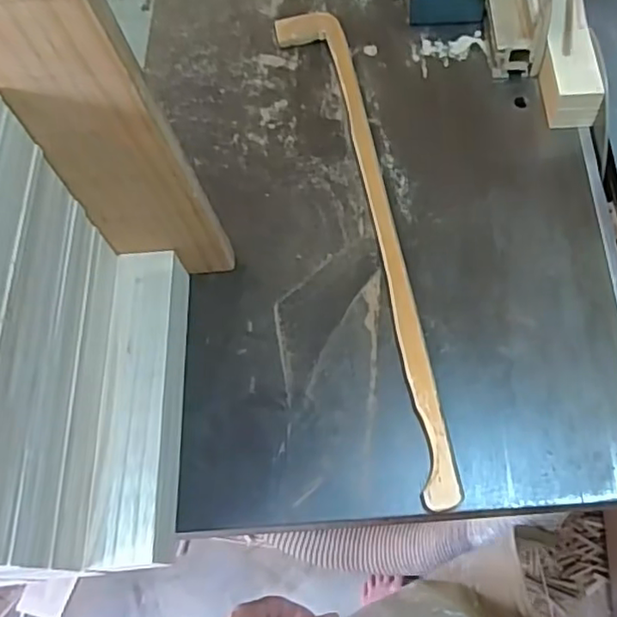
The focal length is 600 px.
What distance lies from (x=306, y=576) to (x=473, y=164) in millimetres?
1071

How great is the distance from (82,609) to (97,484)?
42.49 inches

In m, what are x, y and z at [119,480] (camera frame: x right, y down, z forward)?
(-0.163, 0.155, 0.582)

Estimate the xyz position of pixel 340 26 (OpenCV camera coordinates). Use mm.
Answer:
(49, -394, 853)

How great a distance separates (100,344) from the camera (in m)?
0.625

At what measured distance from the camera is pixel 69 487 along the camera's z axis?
0.544 m

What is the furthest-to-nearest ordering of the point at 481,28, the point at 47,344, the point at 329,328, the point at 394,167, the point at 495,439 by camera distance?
the point at 481,28
the point at 394,167
the point at 329,328
the point at 495,439
the point at 47,344

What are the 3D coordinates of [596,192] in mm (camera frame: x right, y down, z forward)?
(359, -146, 702)

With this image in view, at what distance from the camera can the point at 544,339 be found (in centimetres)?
63.0

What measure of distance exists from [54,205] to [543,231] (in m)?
0.507

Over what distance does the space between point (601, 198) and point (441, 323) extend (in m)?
0.266

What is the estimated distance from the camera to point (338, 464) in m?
0.607

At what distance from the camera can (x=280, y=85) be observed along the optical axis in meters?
0.846

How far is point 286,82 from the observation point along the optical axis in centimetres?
84.6

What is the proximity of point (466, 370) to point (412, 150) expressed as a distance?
30.6 cm

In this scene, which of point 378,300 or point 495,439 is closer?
point 495,439

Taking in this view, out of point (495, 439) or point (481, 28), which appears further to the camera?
point (481, 28)

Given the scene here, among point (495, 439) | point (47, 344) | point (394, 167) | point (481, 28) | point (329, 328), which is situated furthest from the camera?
point (481, 28)

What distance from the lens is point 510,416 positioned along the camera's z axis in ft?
1.980

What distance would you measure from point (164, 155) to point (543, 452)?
45.2cm

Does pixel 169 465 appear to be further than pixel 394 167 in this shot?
No

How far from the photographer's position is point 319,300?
2.272ft

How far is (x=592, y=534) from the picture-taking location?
1.281m
